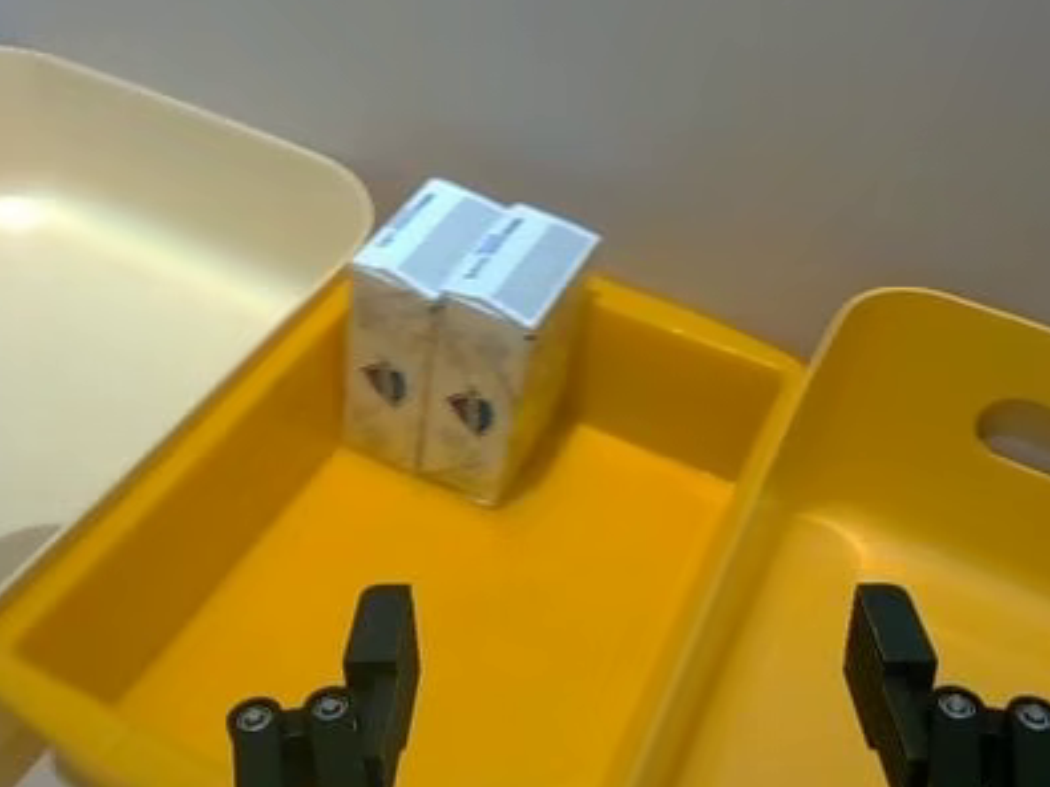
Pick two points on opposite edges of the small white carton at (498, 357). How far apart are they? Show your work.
Actual size ≈ 11.2 cm
Edge pixels: (465, 492), (535, 210)
Size in pixels = sqrt((535 - 465)^2 + (492 - 210)^2) = 291 px
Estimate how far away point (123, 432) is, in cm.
43.0
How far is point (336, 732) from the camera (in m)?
0.145
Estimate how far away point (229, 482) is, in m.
0.360
